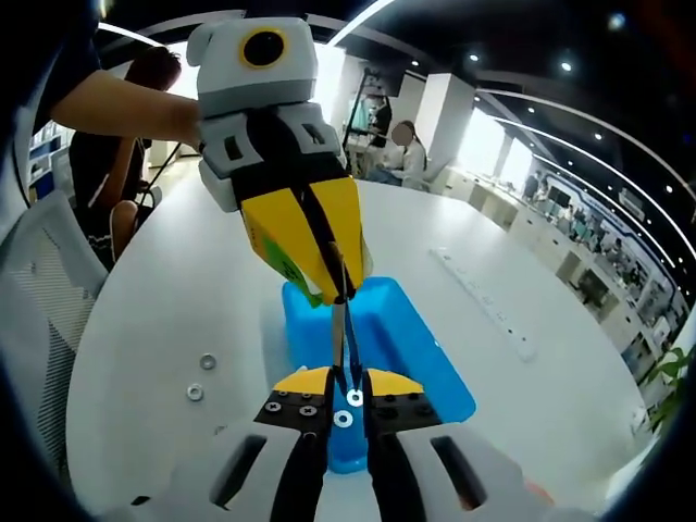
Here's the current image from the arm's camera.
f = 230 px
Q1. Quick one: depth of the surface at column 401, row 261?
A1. Somewhere near 39.6 centimetres.

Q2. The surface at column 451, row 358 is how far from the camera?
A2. Roughly 24.1 centimetres.

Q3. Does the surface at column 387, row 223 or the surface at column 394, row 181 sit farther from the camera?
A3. The surface at column 394, row 181 is the farther one.

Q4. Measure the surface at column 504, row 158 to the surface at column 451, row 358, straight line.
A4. Somewhere around 556.4 centimetres.

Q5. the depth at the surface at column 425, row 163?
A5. Its depth is about 214.1 centimetres.

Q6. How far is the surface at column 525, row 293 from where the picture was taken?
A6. Its depth is about 42.4 centimetres.

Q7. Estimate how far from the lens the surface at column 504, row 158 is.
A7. I'd estimate 391.2 centimetres.

